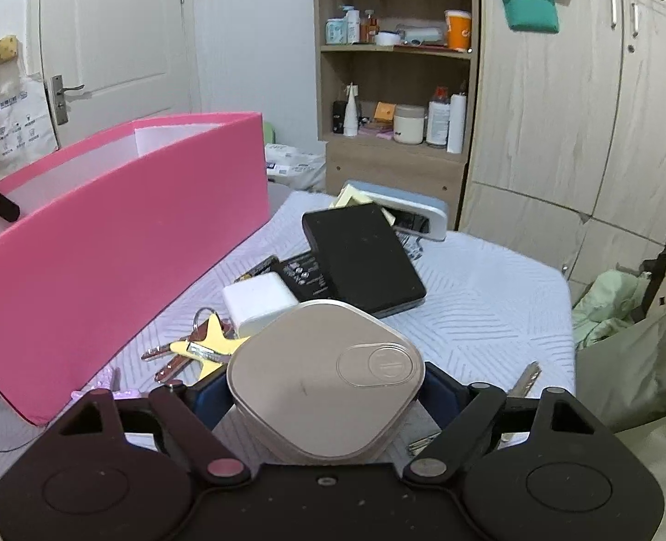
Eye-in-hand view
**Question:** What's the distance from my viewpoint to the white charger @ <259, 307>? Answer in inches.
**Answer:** Roughly 7.7 inches from the viewpoint.

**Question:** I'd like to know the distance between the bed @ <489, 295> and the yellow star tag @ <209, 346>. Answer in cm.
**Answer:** Around 19.9 centimetres.

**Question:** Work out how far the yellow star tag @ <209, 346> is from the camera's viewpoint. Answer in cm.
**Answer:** I'd say 18.4 centimetres.

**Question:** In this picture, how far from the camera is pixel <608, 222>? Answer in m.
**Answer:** It's 0.713 metres away.

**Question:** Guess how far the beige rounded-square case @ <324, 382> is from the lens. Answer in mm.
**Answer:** Depth: 103 millimetres.

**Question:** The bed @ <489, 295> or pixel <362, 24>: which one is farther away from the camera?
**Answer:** Pixel <362, 24>, it's more distant.

